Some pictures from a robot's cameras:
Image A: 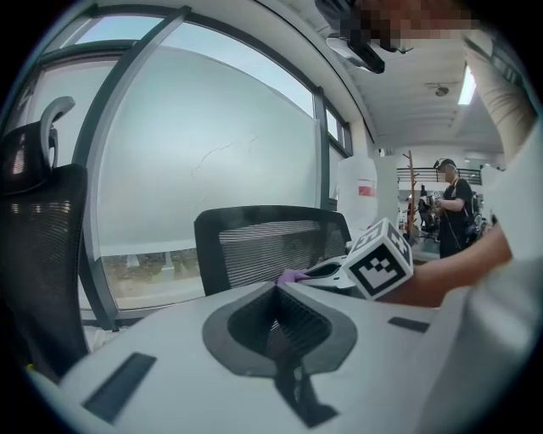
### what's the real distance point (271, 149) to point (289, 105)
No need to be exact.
59 cm

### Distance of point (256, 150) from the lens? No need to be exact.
81 cm

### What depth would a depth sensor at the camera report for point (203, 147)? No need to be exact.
60 cm

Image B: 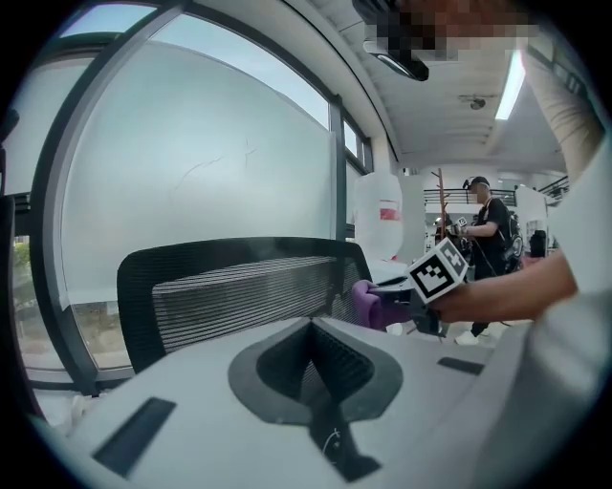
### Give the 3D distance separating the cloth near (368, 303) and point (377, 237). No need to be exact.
49 cm

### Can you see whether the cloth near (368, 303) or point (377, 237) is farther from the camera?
point (377, 237)

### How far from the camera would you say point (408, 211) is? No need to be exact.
167 cm

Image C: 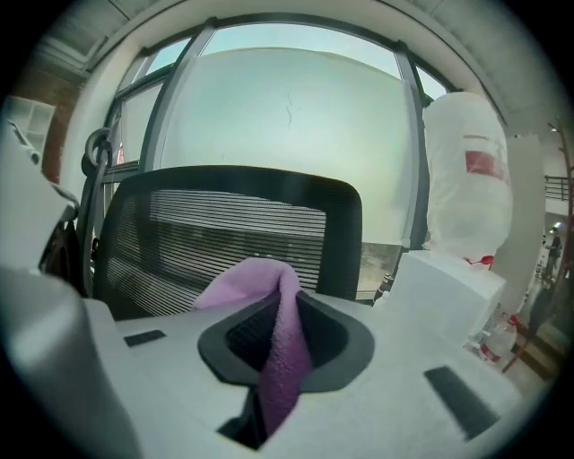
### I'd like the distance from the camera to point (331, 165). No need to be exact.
66 cm

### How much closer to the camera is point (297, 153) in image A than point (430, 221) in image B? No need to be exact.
427 cm

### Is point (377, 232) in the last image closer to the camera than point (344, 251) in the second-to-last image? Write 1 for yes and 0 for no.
0

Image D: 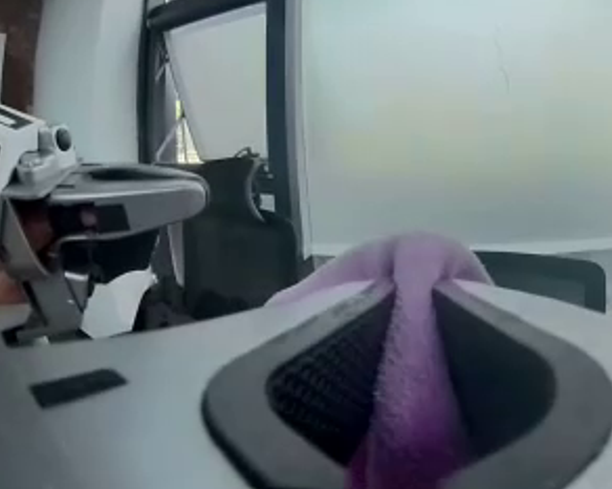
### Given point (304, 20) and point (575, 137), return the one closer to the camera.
point (575, 137)

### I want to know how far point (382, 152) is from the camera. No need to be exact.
113 cm

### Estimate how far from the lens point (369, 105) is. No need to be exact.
109 cm

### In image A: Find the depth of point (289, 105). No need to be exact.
98 cm

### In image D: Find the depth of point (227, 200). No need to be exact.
92 cm

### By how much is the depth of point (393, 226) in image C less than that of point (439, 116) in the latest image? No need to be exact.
25 cm

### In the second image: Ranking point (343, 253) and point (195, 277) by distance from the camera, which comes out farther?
point (343, 253)

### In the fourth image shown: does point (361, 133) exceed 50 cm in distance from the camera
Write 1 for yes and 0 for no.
1

